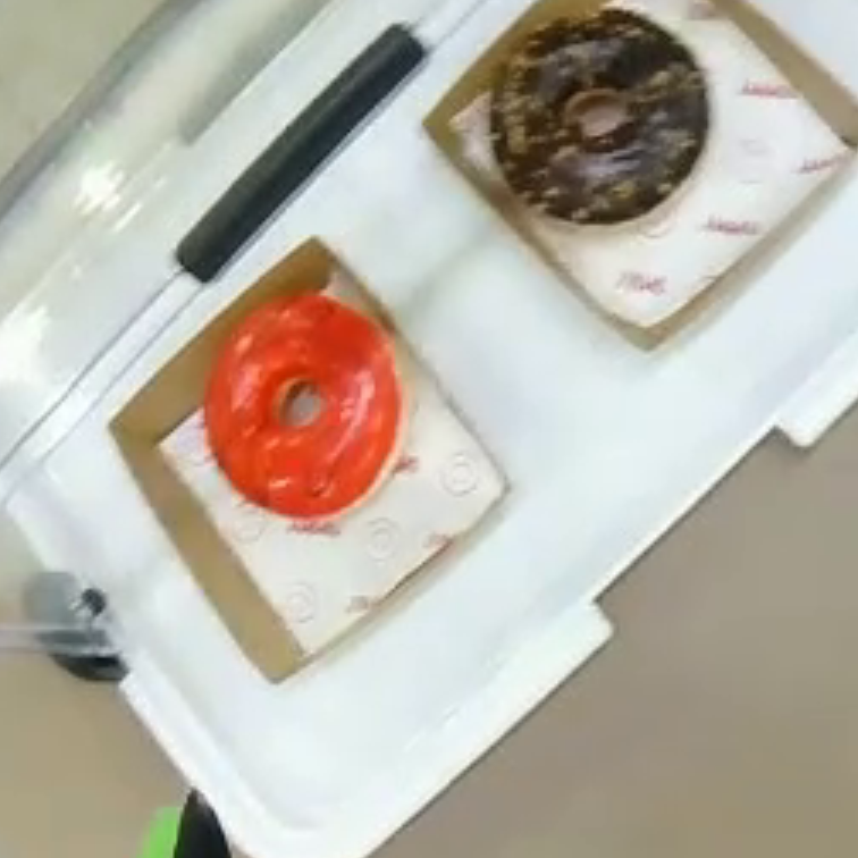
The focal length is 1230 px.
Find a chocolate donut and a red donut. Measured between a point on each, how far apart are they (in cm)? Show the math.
Chocolate donut: pixel (597, 124), depth ≈ 48.7 cm
Red donut: pixel (301, 383), depth ≈ 50.6 cm
Difference in the image plane ≈ 16.0 cm
Depth difference = 50.6 − 48.7 = 1.9 cm
Straight-line distance = √(difference in the image plane² + depth difference²) = √(16.0² + 1.9²) = 16.1 cm
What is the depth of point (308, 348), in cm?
50.5
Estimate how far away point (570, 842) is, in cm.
48.1
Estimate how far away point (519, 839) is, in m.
0.488
